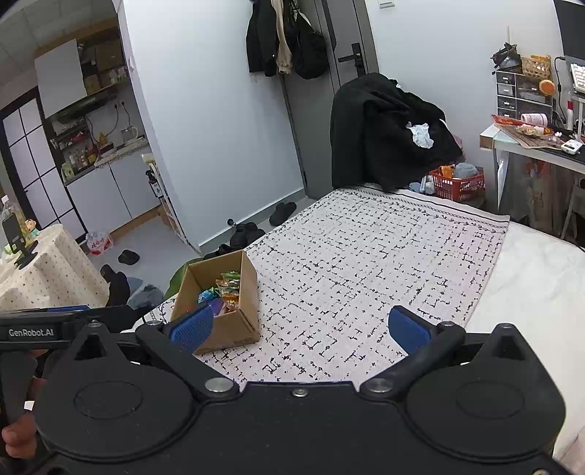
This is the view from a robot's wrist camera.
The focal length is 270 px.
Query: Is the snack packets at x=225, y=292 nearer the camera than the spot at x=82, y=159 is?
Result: Yep.
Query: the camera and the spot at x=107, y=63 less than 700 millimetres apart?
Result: Nope.
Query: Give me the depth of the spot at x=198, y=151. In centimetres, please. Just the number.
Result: 146.1
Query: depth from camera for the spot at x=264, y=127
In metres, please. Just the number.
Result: 1.678
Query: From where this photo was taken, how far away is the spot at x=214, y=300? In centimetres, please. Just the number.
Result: 56.1
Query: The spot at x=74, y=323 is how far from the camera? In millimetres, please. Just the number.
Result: 119
